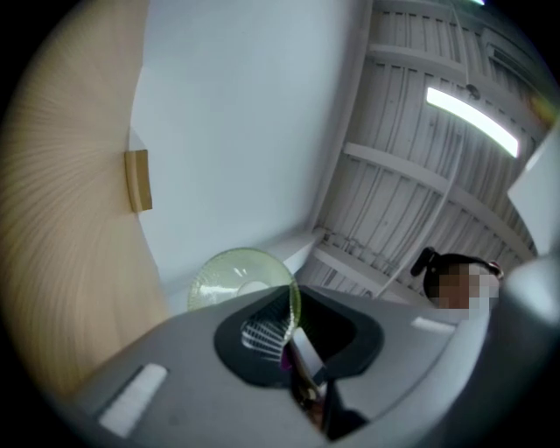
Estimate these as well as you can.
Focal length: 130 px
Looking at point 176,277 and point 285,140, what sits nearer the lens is point 176,277.
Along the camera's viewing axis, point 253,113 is 2ft out.
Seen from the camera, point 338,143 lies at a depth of 4ft.
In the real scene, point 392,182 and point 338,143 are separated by 3ft, point to point.
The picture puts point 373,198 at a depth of 5ft.
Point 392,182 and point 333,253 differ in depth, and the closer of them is point 392,182.
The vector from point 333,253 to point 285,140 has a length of 5ft.
